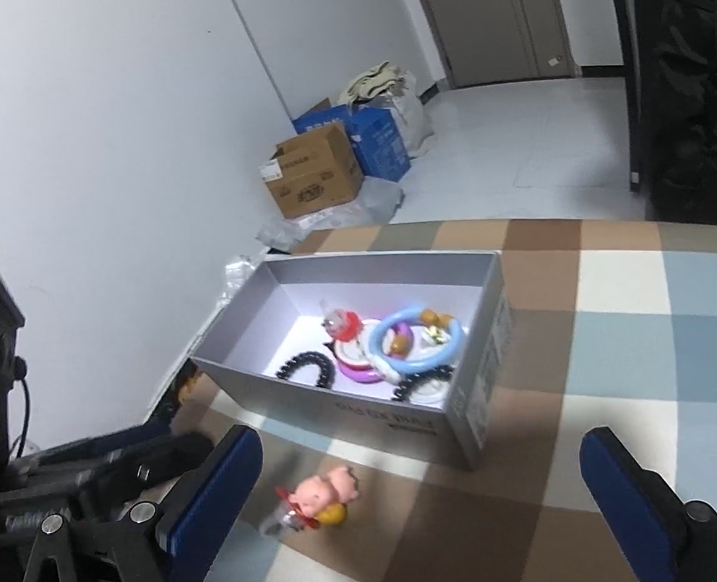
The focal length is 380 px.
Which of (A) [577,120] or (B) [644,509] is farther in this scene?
(A) [577,120]

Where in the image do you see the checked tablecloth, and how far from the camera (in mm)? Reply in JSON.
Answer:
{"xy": [660, 383], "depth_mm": 148}

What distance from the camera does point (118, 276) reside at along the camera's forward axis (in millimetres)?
870

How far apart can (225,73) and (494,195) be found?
38.05 inches

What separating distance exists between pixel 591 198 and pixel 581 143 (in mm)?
408

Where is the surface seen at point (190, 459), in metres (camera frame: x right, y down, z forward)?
(-0.076, 0.070, 0.143)

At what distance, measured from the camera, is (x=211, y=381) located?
308 mm

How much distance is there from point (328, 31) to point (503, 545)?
1824 millimetres

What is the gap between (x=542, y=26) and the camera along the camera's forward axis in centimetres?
166.0

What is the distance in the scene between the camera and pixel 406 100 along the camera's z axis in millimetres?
1413

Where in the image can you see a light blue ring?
(412, 343)

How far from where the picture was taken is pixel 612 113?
4.205 ft

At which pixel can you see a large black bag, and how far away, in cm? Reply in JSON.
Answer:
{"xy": [704, 68], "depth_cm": 20.2}

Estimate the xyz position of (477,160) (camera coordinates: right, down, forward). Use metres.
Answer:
(0.432, -0.501, 1.334)

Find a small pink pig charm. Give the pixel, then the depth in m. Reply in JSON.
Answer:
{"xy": [323, 497], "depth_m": 0.172}

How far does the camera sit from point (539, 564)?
118 mm

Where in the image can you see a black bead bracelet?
(305, 368)

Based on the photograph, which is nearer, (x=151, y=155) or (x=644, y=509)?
(x=644, y=509)

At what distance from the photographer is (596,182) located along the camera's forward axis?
3.162 feet

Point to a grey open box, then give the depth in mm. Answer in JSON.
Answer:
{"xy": [387, 420], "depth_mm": 157}

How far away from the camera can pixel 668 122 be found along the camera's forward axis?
0.29 metres

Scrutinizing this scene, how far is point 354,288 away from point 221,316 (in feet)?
0.32

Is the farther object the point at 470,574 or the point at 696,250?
the point at 696,250
